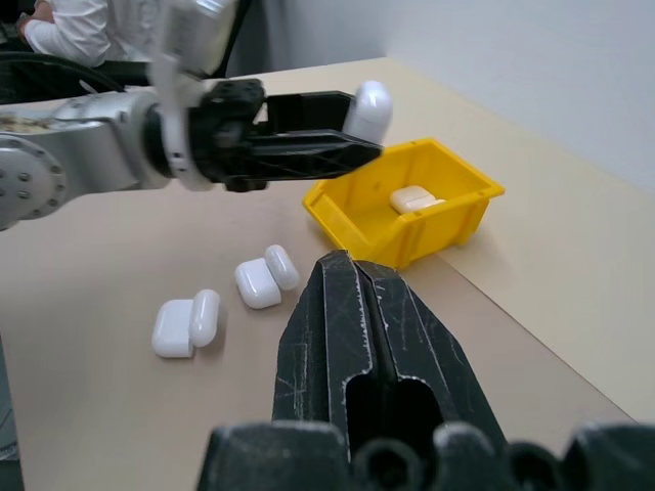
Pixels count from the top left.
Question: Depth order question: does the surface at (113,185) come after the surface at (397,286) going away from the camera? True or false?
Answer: true

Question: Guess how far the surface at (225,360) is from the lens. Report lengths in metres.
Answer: 0.324 m

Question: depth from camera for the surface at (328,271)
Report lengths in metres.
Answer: 0.078 m

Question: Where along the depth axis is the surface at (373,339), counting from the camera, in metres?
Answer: 0.064 m

